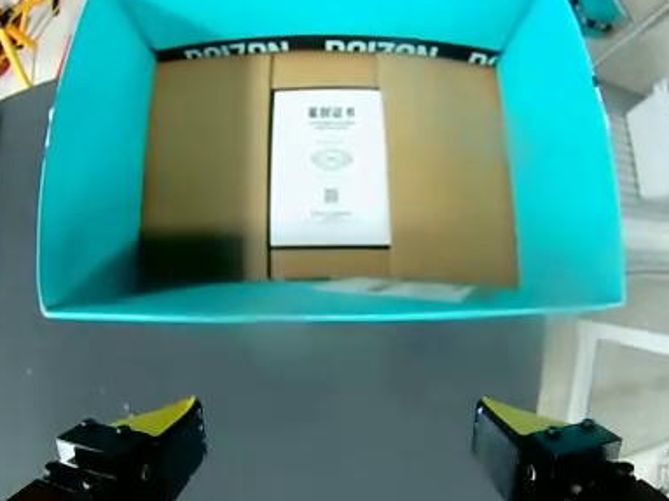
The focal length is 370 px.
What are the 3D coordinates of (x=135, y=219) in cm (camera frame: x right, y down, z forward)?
(-20.0, -3.4, 33.3)

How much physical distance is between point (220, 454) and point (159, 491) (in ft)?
1.020

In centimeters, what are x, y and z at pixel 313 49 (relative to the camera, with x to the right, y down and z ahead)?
(-2.3, -21.4, 35.2)

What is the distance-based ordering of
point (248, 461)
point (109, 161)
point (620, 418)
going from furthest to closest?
point (620, 418), point (248, 461), point (109, 161)

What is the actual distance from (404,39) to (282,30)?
123 mm

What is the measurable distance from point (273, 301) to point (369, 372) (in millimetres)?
168

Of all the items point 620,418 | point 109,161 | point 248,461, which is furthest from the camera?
point 620,418

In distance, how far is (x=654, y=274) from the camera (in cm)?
99.9

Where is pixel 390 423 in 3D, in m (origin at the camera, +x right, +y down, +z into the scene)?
(0.056, 0.172, 0.338)

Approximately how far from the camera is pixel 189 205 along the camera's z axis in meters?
0.349

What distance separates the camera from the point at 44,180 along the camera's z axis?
197 millimetres

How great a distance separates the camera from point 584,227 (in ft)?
0.774

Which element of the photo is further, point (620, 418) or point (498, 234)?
point (620, 418)

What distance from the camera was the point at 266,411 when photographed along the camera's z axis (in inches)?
13.35

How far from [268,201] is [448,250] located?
0.587 ft

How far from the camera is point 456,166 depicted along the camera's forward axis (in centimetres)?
34.9

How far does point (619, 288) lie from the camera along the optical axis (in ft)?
0.638

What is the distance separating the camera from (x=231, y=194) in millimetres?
351

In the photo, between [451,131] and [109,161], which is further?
[451,131]

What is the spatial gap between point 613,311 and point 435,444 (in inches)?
42.11

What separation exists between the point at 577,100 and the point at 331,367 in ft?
1.059

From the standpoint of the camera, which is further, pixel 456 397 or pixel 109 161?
pixel 456 397

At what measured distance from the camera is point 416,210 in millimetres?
348
